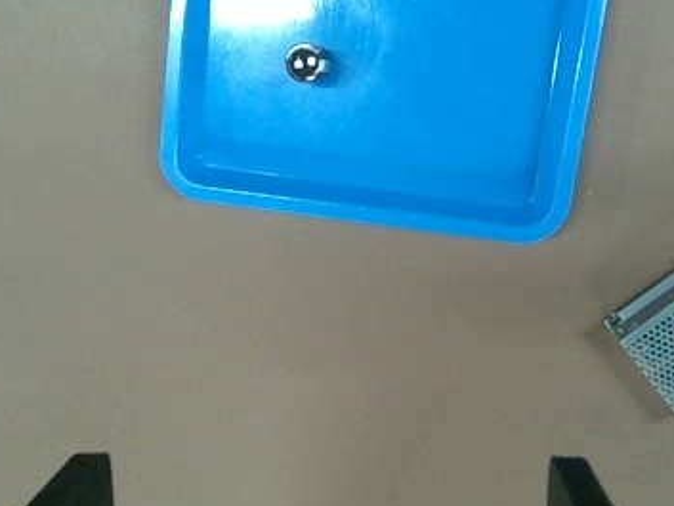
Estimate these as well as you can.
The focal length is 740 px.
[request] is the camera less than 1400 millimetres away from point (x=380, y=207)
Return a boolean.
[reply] True
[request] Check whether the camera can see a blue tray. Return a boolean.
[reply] True
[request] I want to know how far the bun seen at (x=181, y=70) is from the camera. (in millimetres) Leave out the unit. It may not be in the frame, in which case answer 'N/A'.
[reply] N/A
